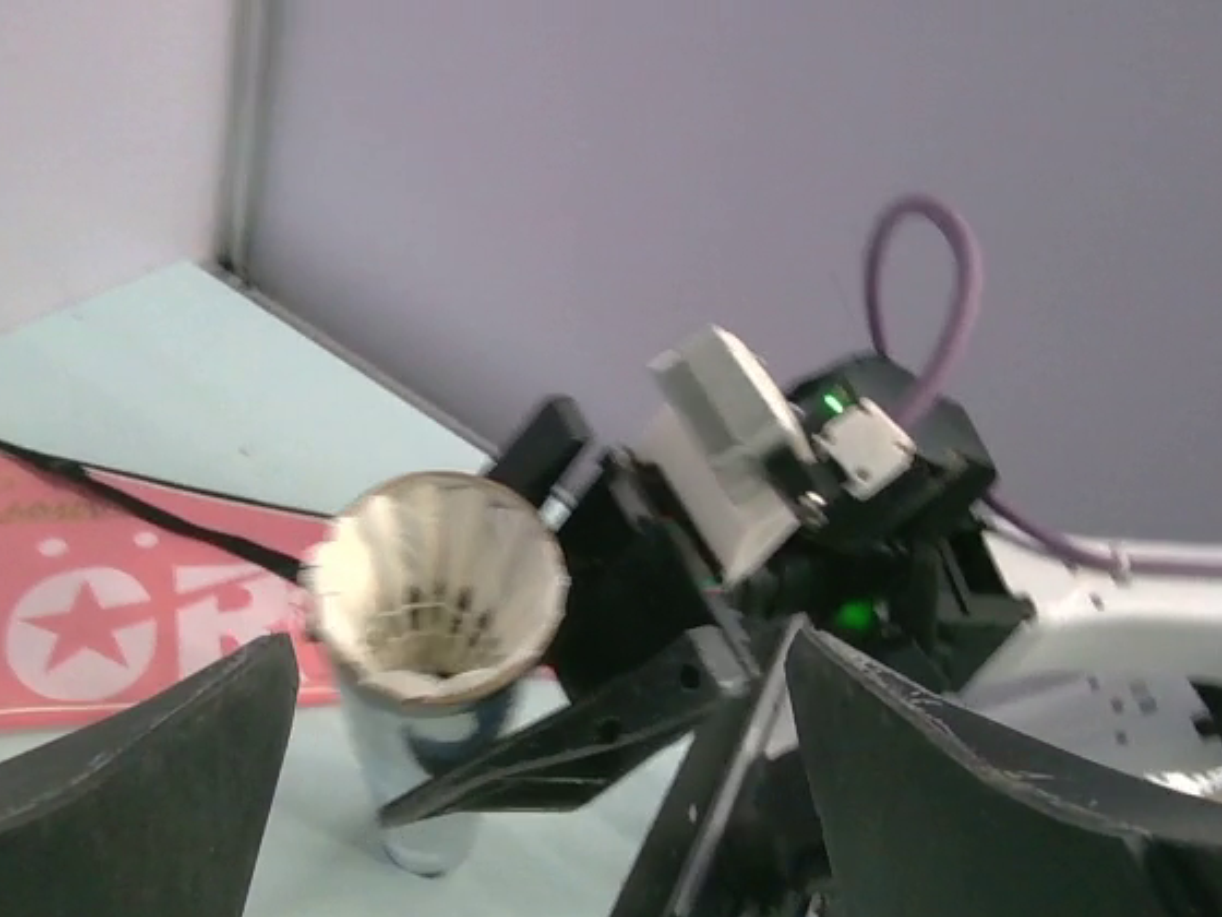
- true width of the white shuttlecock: 66mm
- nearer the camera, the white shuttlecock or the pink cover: the white shuttlecock
